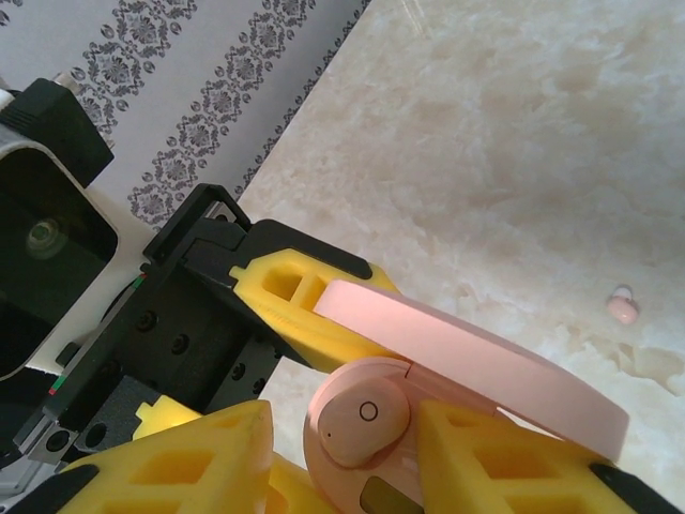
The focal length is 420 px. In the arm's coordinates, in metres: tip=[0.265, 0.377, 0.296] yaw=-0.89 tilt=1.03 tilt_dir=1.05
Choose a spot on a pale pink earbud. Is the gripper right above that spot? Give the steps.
Pale pink earbud: at (364, 423)
Going straight down, the gripper lands at: (350, 421)
Gap right in the image ≈ 0.002 m
Gap up in the image ≈ 0.000 m
Image right, in the arm's axes = (cos(yaw), sin(yaw)) = (cos(-0.89), sin(-0.89)) = (0.629, -0.777)
Image up, in the arm's axes = (-sin(yaw), cos(yaw)) = (0.777, 0.629)
Move = gap right × image right + gap up × image up = 0.002 × (0.629, -0.777) + 0.000 × (0.777, 0.629) = (0.001, -0.002) m
New position = tip + move = (0.265, 0.377) + (0.001, -0.002) = (0.266, 0.375) m
Length of the move = √(0.001² + (-0.002)²) = 0.002 m
Lined up (within 0.02 m)? 0.002 < 0.02, so yes
